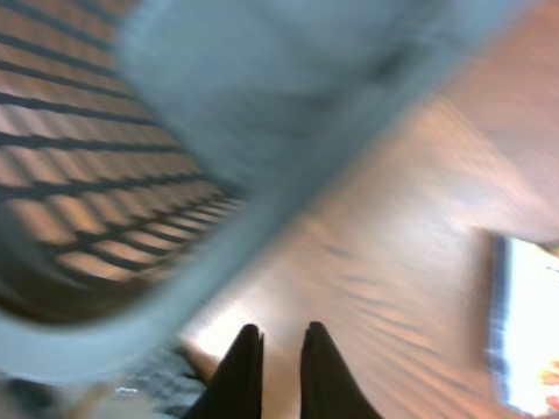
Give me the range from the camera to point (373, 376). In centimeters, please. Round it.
38 centimeters
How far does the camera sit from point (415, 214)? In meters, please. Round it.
0.36 meters
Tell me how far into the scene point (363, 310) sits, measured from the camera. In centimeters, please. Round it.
37 centimeters
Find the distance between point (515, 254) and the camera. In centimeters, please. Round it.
31 centimeters
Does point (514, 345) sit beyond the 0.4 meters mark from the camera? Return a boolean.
False
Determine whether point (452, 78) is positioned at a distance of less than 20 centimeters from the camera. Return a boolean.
False
